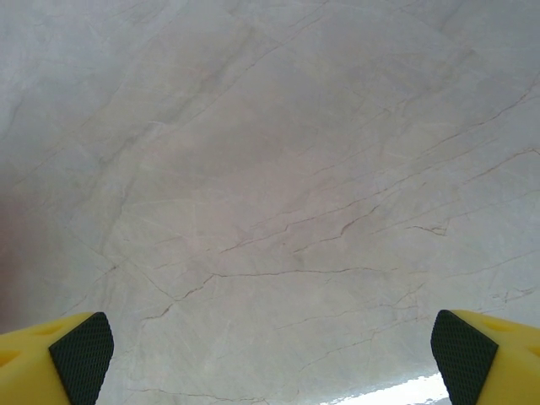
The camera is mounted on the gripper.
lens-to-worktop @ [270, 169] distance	0.220 m.
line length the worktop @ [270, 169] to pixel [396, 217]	0.085 m.
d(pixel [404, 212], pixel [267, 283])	0.096 m.
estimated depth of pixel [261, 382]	0.215 m.
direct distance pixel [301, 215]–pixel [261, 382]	0.112 m.
